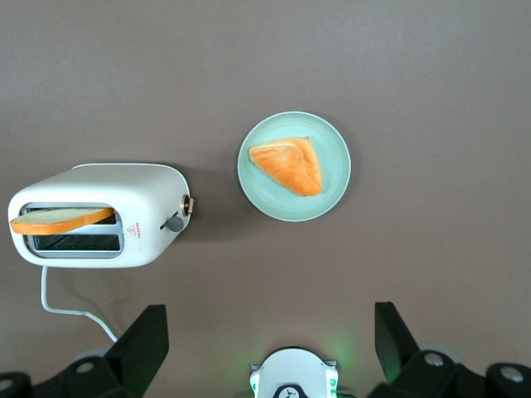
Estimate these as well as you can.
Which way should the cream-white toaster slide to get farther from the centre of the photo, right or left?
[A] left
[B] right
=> [A]
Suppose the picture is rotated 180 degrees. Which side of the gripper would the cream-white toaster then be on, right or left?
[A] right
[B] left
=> [A]
